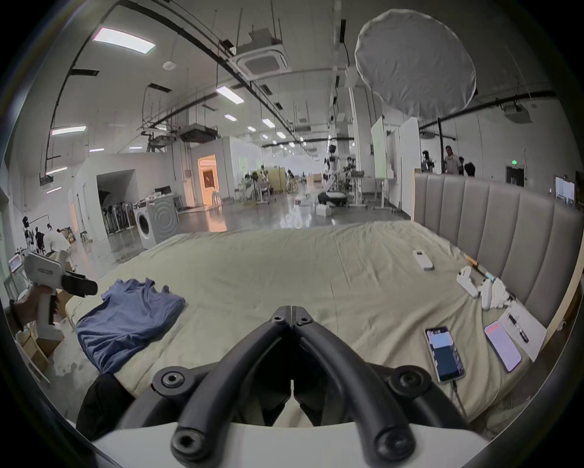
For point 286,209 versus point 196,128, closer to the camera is point 286,209.
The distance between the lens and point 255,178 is 6.50 metres.
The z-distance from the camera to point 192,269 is 0.69 metres.
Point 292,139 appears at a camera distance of 7.01 metres.
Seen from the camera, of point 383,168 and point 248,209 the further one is point 248,209.
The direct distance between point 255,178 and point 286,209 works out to 2.85 metres.
